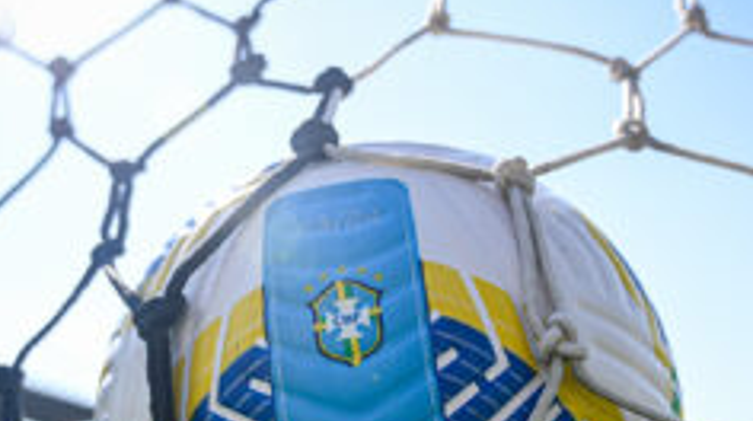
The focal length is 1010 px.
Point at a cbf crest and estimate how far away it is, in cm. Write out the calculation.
Pixel: (346, 320)
Edge pixels: (342, 279), (352, 365)
Apparent size = sqrt((352 - 342)**2 + (365 - 279)**2) = 87 px
True size ~ 3.1 cm
Depth = focal length * true size / apparent size = 1010 * 3.1 / 87 = 36.0 cm
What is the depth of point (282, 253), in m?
0.381
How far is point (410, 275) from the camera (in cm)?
36.6
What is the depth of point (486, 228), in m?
0.389
